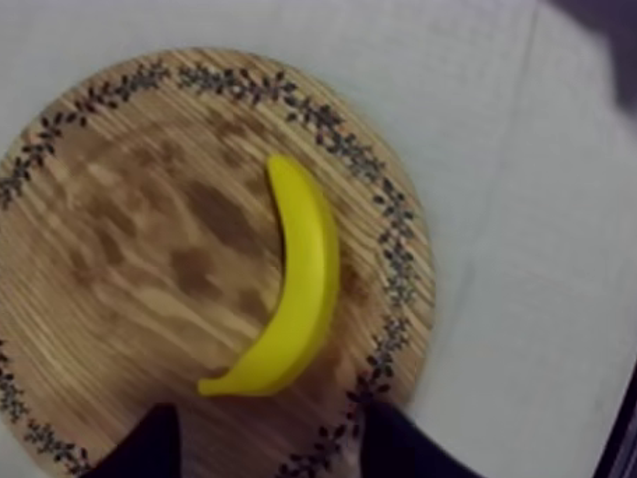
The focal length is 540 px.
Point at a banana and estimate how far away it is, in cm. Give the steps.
Pixel: (280, 354)
Opposite edges: (251, 396), (316, 185)
Apparent span = sqrt((316 - 251)**2 + (396 - 185)**2) = 221 px
True span ~ 14.2 cm
Distance from the camera = focal length * true span / apparent span = 540 * 14.2 / 221 = 34.7 cm
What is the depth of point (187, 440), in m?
0.362
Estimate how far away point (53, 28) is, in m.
0.401
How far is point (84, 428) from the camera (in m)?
0.371
